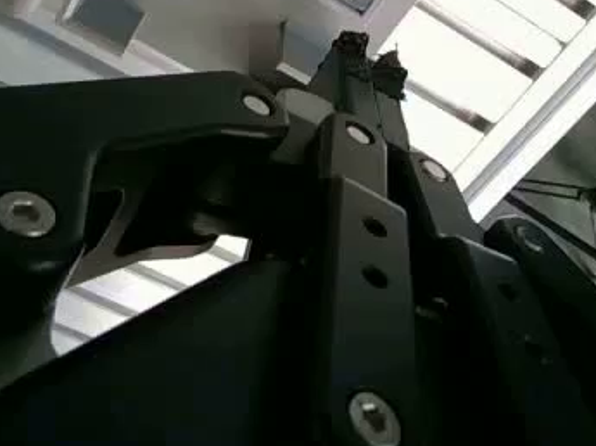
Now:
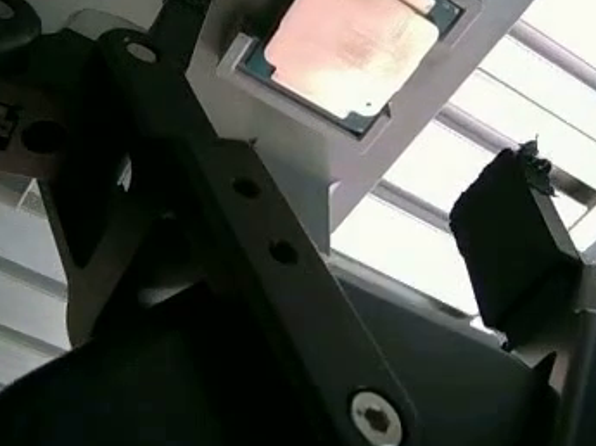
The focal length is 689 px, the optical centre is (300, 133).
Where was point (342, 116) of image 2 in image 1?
out of view
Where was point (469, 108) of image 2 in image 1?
[441, 0]
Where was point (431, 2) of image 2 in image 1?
out of view
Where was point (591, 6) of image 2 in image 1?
out of view
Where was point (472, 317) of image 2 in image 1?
hidden
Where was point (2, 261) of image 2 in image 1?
hidden
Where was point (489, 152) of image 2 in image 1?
[457, 35]
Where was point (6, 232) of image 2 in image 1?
hidden
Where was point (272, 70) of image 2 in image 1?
out of view
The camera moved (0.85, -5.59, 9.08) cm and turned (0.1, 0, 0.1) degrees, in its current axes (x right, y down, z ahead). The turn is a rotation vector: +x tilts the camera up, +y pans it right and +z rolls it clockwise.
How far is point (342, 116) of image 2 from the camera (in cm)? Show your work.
Same point in image 1: out of view, so can't triangulate
Depth by eye ≈ 22.4 cm
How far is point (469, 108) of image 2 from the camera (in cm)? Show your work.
Same point in image 1: (441, 0)
Lens distortion: small
Corrected for the turn = (441, 0) rotated by (-0.1, 0, -0.1) degrees = (441, 1)
Parallax in y = 1 − 108 = -107 px
Pixels from centre = 1 − 133 = -132 px
Depth = (focal length × move down − pixels from centre × move ahead) ÷ parallax = (689 × (-5.59) − (-132) × 9.08) ÷ (-107) = (-3851.51 − (-1198.56)) ÷ (-107) = -2652.95 ÷ (-107) = 24.8 cm
